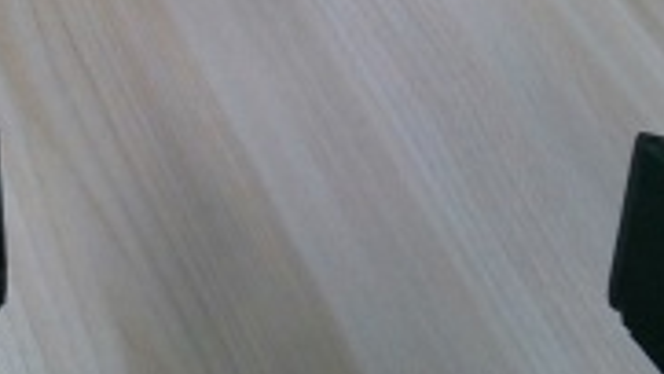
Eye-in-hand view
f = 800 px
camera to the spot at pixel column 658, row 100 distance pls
The camera is 191 millimetres from the spot at pixel column 658, row 100.
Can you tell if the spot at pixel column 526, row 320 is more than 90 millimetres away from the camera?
Yes.
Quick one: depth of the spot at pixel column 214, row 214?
Somewhere near 171 millimetres.
